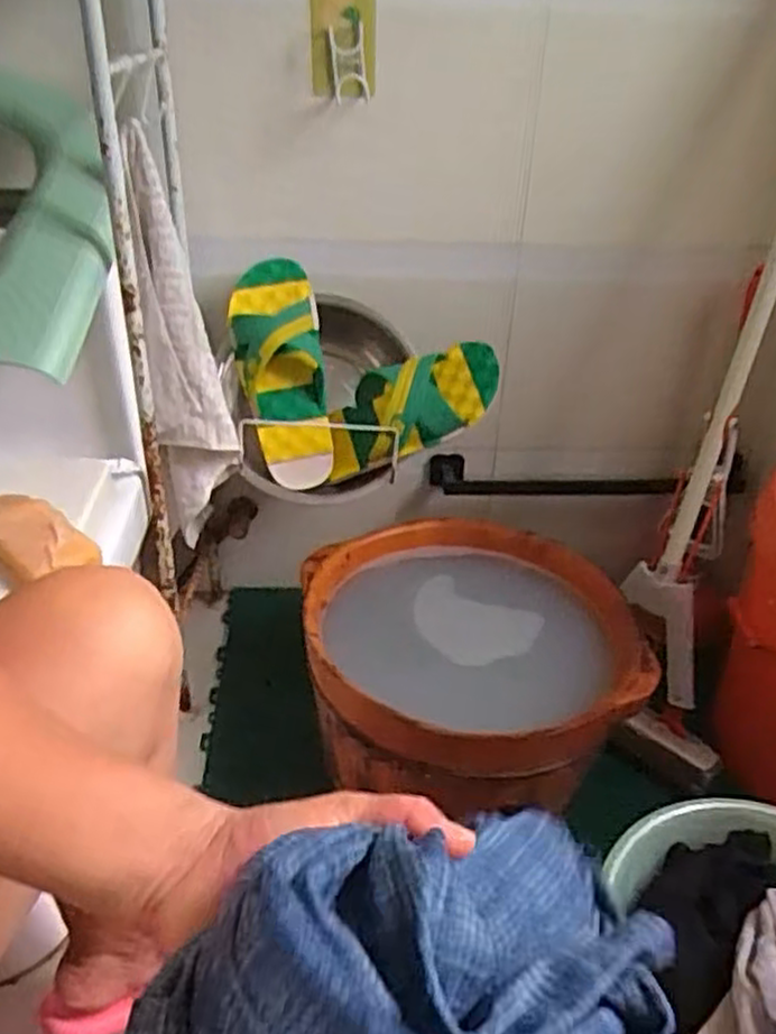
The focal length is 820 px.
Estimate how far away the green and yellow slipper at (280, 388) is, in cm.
97.9
